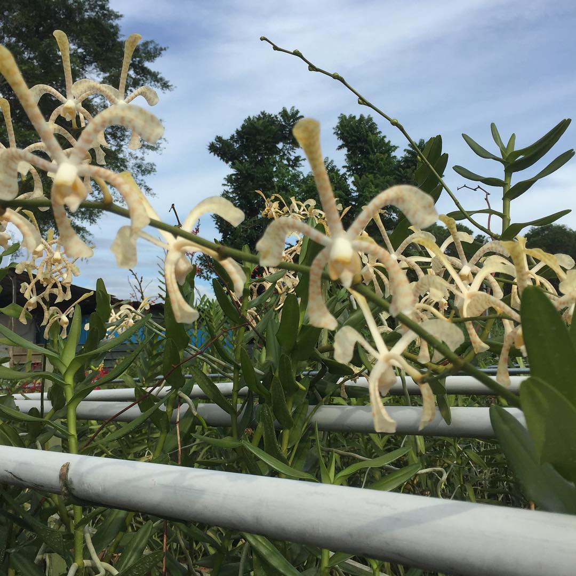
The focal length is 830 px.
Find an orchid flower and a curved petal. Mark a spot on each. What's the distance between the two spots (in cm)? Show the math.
Orchid flower: pixel (341, 238), depth ≈ 35.5 cm
Curved petal: pixel (318, 168), depth ≈ 34.7 cm
Gap across the image ≈ 3.0 cm
Depth gap = 35.5 − 34.7 = 0.8 cm
Straight-line distance = √(gap across the image² + depth gap²) = √(3.0² + 0.8²) = 3.1 cm
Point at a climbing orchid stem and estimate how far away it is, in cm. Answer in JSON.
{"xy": [393, 122], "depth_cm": 63.4}
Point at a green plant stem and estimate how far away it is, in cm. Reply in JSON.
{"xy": [290, 267], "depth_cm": 36.2}
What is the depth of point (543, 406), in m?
0.358
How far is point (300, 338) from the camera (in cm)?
55.3
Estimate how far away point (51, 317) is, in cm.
70.8
